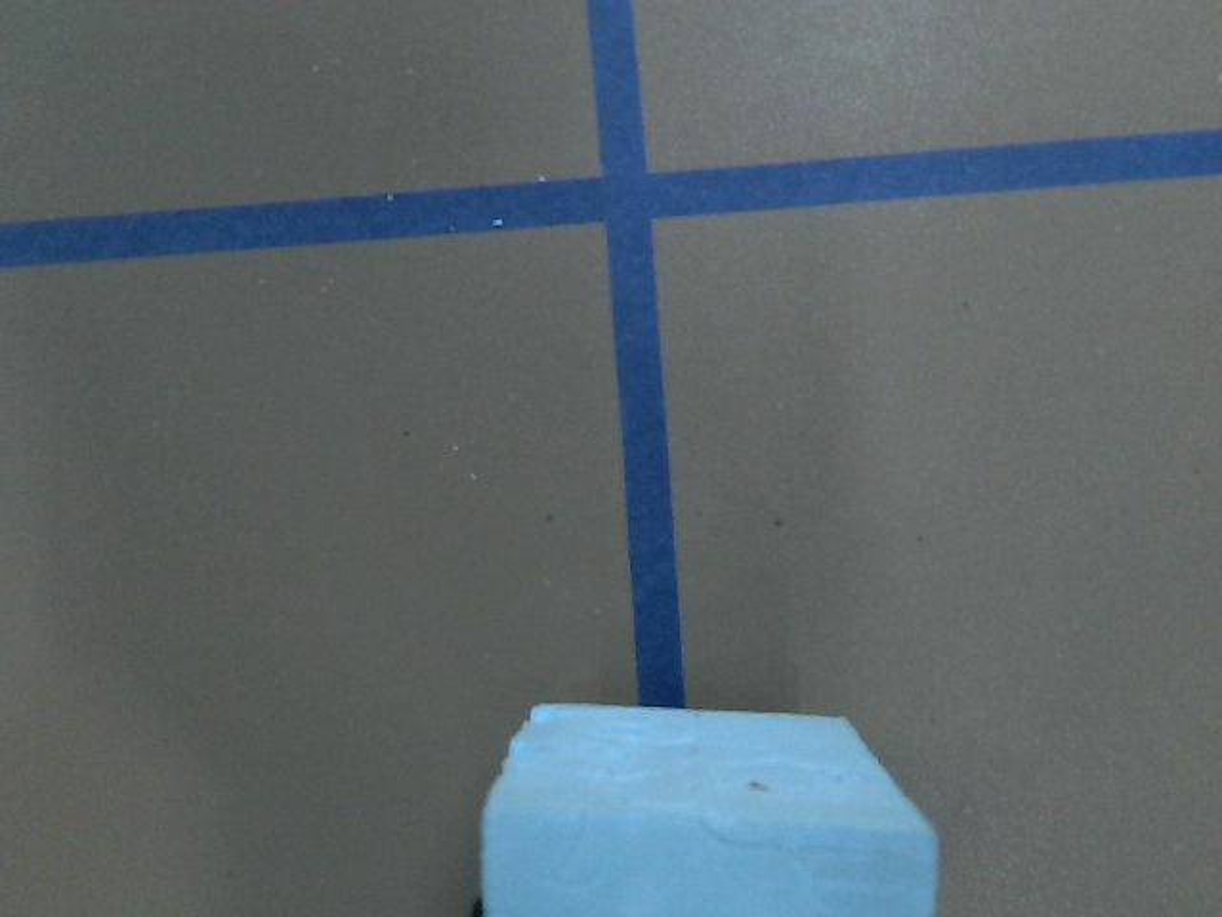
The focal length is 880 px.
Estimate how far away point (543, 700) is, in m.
0.192
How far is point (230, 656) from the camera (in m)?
0.195
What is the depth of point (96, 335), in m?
0.198
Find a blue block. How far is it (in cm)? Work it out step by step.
Position in the image: (625, 810)
Endpoints: (485, 810), (917, 810)
Size in the image = 917 - 485 = 432 px
True size ≈ 5.7 cm
Distance from the camera = focal length * true size / size in the image = 880 * 5.7 / 432 = 11.6 cm
